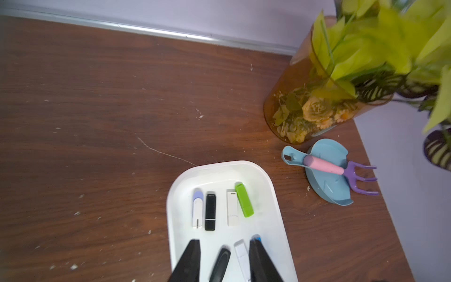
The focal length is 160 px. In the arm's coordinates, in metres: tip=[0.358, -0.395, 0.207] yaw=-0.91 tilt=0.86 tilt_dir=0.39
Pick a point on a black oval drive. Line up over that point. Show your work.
Black oval drive: at (221, 262)
Spot straight below the gripper: (192, 222)
Error right in the image: about 0.048 m
Error up in the image: about -0.056 m
Image right, in the arm's axes = (cos(yaw), sin(yaw)) = (cos(-0.91), sin(-0.91)) = (0.614, -0.790)
Image up, in the arm's axes = (-sin(yaw), cos(yaw)) = (0.790, 0.614)
Move = error right * image right + error up * image up = 0.048 * (0.614, -0.790) + (-0.056) * (0.790, 0.614) = (-0.015, -0.072) m
New position = tip + move = (0.358, -0.395) + (-0.015, -0.072) = (0.343, -0.467) m
Distance to move = sqrt((-0.015)^2 + (-0.072)^2) = 0.074 m
Already lined up (within 0.02 m)? 0.074 >= 0.02, so no
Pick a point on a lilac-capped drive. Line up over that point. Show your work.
Lilac-capped drive: at (197, 209)
Spot straight below the gripper: (192, 222)
Error right in the image: about 0.006 m
Error up in the image: about 0.018 m
Image right, in the arm's axes = (cos(yaw), sin(yaw)) = (cos(-0.91), sin(-0.91)) = (0.614, -0.790)
Image up, in the arm's axes = (-sin(yaw), cos(yaw)) = (0.790, 0.614)
Move = error right * image right + error up * image up = 0.006 * (0.614, -0.790) + 0.018 * (0.790, 0.614) = (0.018, 0.006) m
New position = tip + move = (0.358, -0.395) + (0.018, 0.006) = (0.376, -0.389) m
Distance to move = sqrt(0.018^2 + 0.006^2) = 0.019 m
Already lined up (within 0.02 m)? 0.019 < 0.02, so yes
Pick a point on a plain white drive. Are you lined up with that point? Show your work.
Plain white drive: at (232, 207)
Spot straight below the gripper: (192, 222)
Error right in the image: about 0.068 m
Error up in the image: about 0.022 m
Image right, in the arm's axes = (cos(yaw), sin(yaw)) = (cos(-0.91), sin(-0.91)) = (0.614, -0.790)
Image up, in the arm's axes = (-sin(yaw), cos(yaw)) = (0.790, 0.614)
Move = error right * image right + error up * image up = 0.068 * (0.614, -0.790) + 0.022 * (0.790, 0.614) = (0.059, -0.040) m
New position = tip + move = (0.358, -0.395) + (0.059, -0.040) = (0.417, -0.435) m
Distance to move = sqrt(0.059^2 + (-0.040)^2) = 0.071 m
Lined up (within 0.02 m)? 0.071 >= 0.02, so no
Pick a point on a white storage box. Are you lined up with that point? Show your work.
White storage box: at (172, 200)
Spot straight below the gripper: (192, 222)
Error right in the image: about -0.036 m
Error up in the image: about 0.029 m
Image right, in the arm's axes = (cos(yaw), sin(yaw)) = (cos(-0.91), sin(-0.91)) = (0.614, -0.790)
Image up, in the arm's axes = (-sin(yaw), cos(yaw)) = (0.790, 0.614)
Move = error right * image right + error up * image up = -0.036 * (0.614, -0.790) + 0.029 * (0.790, 0.614) = (0.001, 0.046) m
New position = tip + move = (0.358, -0.395) + (0.001, 0.046) = (0.359, -0.349) m
Distance to move = sqrt(0.001^2 + 0.046^2) = 0.046 m
Lined up (within 0.02 m)? 0.046 >= 0.02, so no
